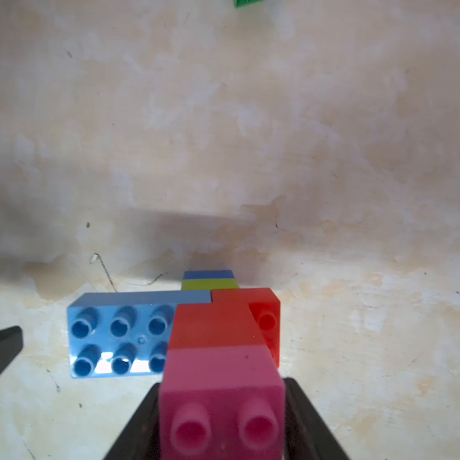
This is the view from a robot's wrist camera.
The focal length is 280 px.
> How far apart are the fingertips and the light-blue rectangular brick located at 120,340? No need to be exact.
0.06m
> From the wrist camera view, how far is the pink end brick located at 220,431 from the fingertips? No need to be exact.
0.02m
